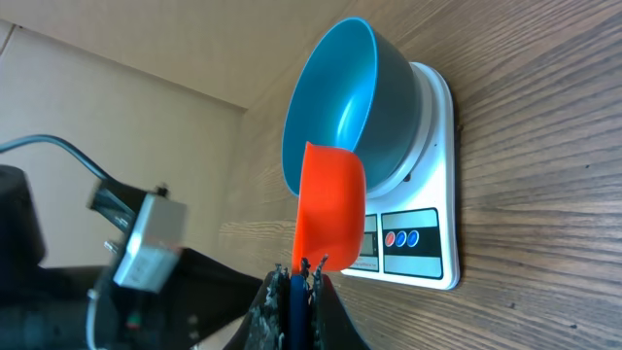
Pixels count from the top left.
Q1. Compute the norm of the vector from the spot at pixel (428, 78) to the spot at pixel (157, 183). Use mm. Reply in plain English.
A1. The distance of the spot at pixel (428, 78) from the spot at pixel (157, 183) is about 870 mm.

Q2. Estimate the camera's range to the spot at pixel (428, 78). Use mm. Reply in plain English.
A2. The camera is separated from the spot at pixel (428, 78) by 288 mm.

Q3. Could you estimate how far the spot at pixel (62, 124) is from the camera, in mm? Reply in plain English.
A3. The depth at the spot at pixel (62, 124) is 834 mm.

Q4. What is the distance between the camera and the spot at pixel (429, 227), in mm? Reply in plain English.
A4. From the lens, the spot at pixel (429, 227) is about 256 mm away.

Q5. Distance, the spot at pixel (416, 73) to the spot at pixel (62, 124), in mm? Reply in plain English.
A5. The real-world distance between the spot at pixel (416, 73) and the spot at pixel (62, 124) is approximately 934 mm.

Q6. For the spot at pixel (416, 73) and the spot at pixel (157, 183), whose distance to the camera is larger? Reply in plain English.
A6. Depth comparison of the spot at pixel (416, 73) and the spot at pixel (157, 183): the farther is the spot at pixel (157, 183).

Q7. Straight-line distance, the spot at pixel (227, 254) to the spot at pixel (450, 20), in mm? Reply in plain English.
A7. Measured point to point, the spot at pixel (227, 254) and the spot at pixel (450, 20) are 745 mm apart.

Q8. How far from the camera would you say the spot at pixel (227, 254) is, in mm? Reply in plain English.
A8. The depth at the spot at pixel (227, 254) is 851 mm.

